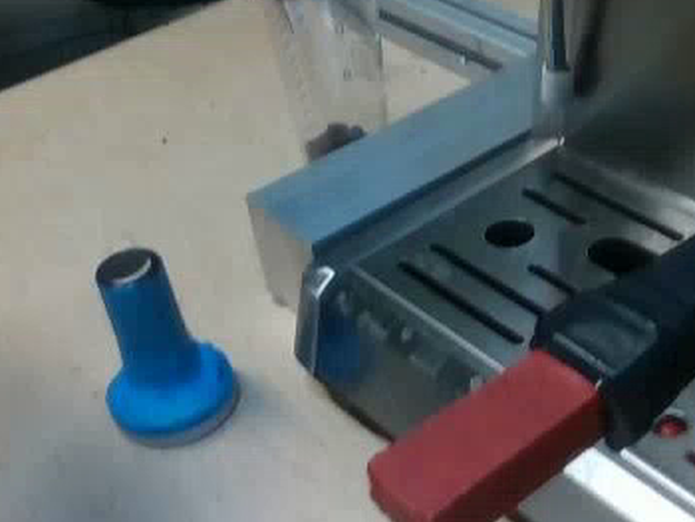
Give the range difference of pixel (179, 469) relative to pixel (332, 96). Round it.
Around -9 cm
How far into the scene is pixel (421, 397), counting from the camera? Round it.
Around 41 cm
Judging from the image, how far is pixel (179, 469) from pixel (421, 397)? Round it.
Around 11 cm
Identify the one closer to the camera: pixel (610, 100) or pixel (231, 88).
Pixel (610, 100)
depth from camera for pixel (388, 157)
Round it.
Around 52 cm
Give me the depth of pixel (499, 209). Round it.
Around 47 cm
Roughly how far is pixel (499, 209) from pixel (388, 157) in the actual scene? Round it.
Around 7 cm
